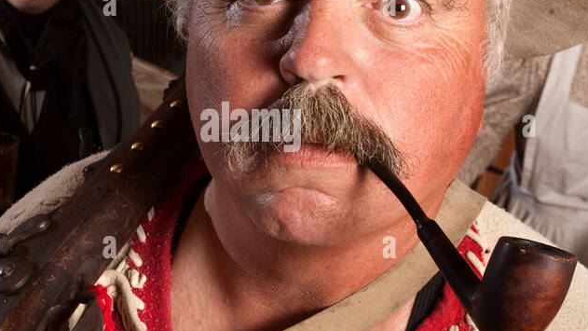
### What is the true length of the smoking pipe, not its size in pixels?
approximately 14.5 centimeters

